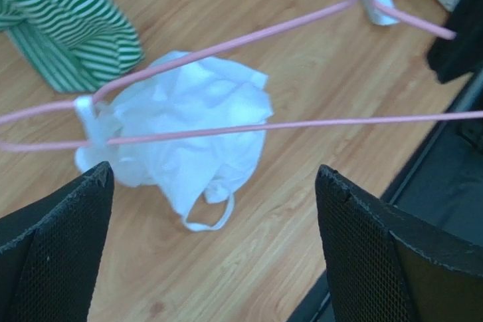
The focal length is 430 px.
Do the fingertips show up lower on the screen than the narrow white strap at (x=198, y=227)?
No.
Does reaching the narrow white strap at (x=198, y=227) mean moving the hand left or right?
Left.
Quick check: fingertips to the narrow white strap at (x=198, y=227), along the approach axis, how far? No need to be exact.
14 cm.
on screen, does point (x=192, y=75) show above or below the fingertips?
Above.
